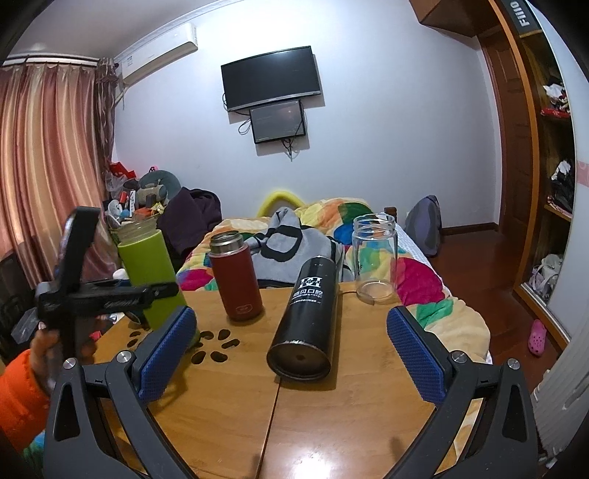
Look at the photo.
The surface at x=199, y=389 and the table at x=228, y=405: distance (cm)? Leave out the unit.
4.5

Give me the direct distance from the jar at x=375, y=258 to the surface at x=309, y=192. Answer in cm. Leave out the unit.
157.5

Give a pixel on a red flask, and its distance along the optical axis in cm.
x=237, y=275, 30.6 centimeters

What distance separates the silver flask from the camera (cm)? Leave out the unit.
No silver flask in this image.

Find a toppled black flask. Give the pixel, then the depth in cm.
x=305, y=316, 22.3 centimeters

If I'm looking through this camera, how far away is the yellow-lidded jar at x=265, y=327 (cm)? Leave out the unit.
Not in view.

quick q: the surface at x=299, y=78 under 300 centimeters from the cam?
Yep.

